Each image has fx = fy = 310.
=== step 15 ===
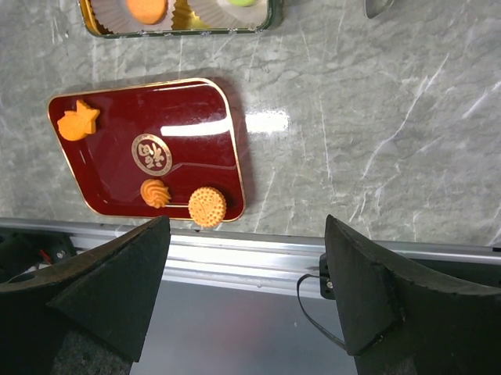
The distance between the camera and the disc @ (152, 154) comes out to 0.376 metres.
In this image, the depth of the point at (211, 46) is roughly 0.302 metres.
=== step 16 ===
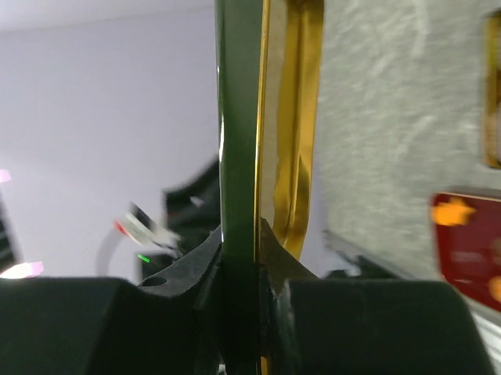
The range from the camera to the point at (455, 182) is 0.464 metres.
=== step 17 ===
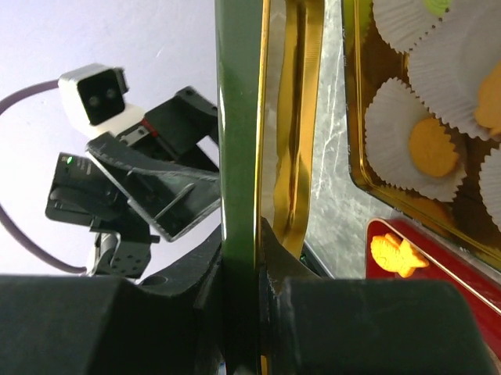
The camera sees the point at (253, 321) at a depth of 0.091 metres.
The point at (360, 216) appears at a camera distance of 0.360 metres.
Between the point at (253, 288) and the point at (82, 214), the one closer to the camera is the point at (253, 288).
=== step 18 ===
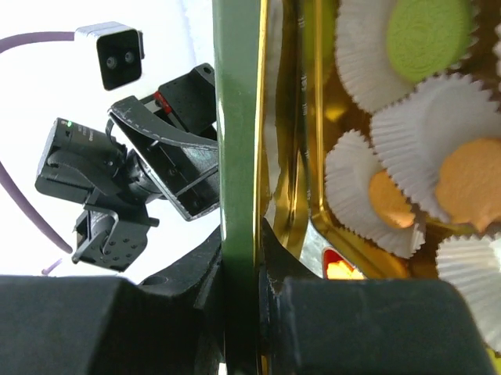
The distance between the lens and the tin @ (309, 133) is 0.238 metres.
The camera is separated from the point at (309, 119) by 0.235 metres.
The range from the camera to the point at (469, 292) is 0.157 metres.
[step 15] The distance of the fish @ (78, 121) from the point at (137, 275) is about 0.329 metres.
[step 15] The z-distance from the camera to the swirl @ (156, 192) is 0.390 metres.
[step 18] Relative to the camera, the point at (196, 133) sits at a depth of 0.260 metres.
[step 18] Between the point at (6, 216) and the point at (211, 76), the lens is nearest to the point at (211, 76).
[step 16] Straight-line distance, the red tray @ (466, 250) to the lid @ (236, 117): 0.515 metres.
